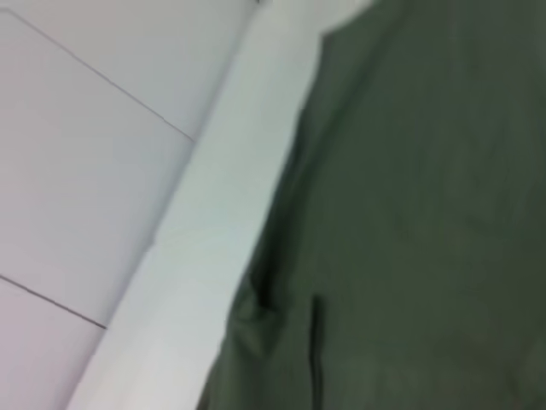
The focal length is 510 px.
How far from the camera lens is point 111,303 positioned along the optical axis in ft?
2.856

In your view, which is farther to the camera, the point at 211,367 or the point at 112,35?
the point at 112,35

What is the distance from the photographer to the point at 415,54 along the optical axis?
512mm

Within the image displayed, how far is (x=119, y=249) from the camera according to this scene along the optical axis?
0.898 meters

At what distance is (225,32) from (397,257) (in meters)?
0.877

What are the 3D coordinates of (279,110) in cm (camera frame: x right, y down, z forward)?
(0.2, -13.8, 73.9)

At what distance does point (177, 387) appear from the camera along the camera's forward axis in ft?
1.788

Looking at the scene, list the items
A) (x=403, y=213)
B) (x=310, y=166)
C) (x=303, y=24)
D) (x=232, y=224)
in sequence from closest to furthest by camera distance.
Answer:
(x=403, y=213) → (x=310, y=166) → (x=232, y=224) → (x=303, y=24)

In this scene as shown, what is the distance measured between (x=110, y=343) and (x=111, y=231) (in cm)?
19.9

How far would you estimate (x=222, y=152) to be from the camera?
0.853 m

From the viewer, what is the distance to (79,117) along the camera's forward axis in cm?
89.6

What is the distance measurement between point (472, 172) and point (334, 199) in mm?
150

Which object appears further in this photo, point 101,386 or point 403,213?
point 101,386

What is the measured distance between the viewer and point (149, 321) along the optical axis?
0.710 metres

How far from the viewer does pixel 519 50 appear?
0.392 meters

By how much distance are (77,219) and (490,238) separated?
2.342ft

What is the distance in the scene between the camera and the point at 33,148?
84.0cm

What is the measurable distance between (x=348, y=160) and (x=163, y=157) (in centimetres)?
55.6

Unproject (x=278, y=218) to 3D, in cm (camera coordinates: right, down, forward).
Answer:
(0.1, 1.2, 53.1)

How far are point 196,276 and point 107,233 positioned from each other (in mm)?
296

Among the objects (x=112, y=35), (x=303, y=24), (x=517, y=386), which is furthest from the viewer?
(x=112, y=35)

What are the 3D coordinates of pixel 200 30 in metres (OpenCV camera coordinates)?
(-0.160, -0.368, 1.084)

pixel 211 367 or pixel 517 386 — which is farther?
pixel 211 367
